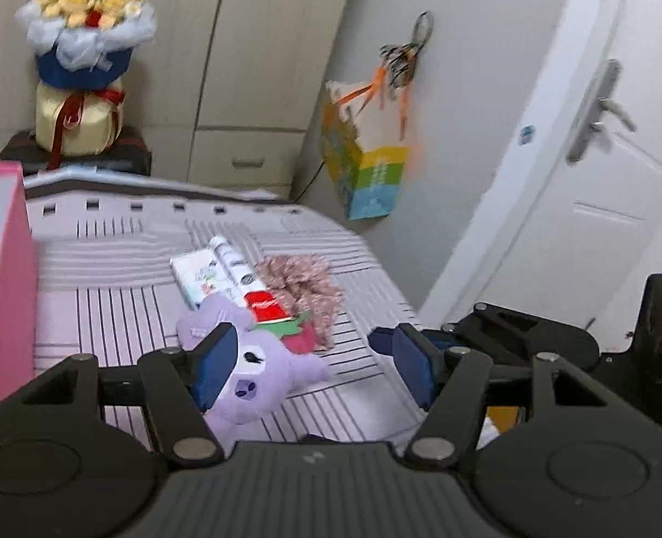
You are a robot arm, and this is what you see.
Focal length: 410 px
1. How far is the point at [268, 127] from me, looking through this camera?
1.116 m
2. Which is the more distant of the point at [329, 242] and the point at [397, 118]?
the point at [397, 118]
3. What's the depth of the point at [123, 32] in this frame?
0.540 m
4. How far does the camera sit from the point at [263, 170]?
1.218 m
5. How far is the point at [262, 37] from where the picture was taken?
0.916 m
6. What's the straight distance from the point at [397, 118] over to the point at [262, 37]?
0.440 m
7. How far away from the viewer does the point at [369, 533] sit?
0.043 m
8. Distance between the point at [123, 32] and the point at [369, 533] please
0.751 m
